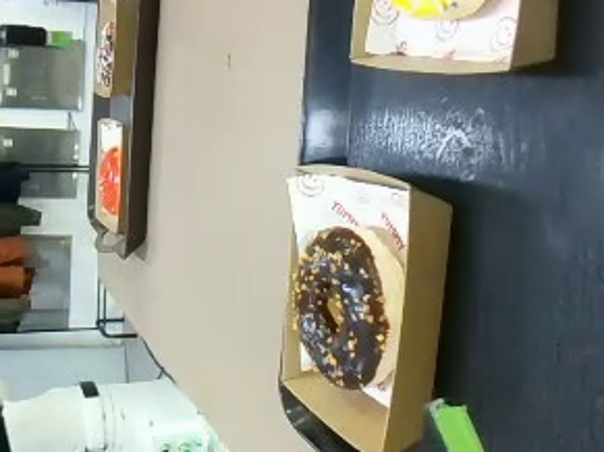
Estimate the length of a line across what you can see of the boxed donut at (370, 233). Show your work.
Physical size: about 15.1 cm
Edges: (358, 448), (370, 172)
Size in pixels = sqrt((370 - 358)^2 + (448 - 172)^2) = 276 px
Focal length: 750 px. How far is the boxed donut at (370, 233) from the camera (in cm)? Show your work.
Depth = focal length * physical size / size in pixels = 750 * 15.1 / 276 = 41.0 cm
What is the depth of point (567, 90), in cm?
29.0
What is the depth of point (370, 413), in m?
0.40
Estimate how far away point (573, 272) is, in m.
0.29
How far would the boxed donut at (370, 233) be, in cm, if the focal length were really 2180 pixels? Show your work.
Depth = focal length * physical size / size in pixels = 2180 * 15.1 / 276 = 119.3 cm
